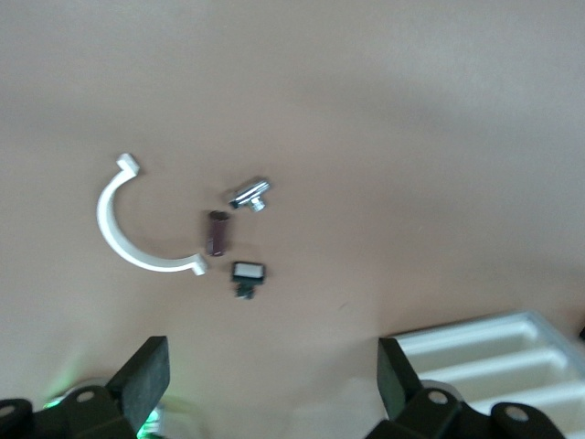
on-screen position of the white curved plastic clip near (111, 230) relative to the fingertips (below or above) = Above.
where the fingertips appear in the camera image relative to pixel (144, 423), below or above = Above.
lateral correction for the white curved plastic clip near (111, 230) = Left.
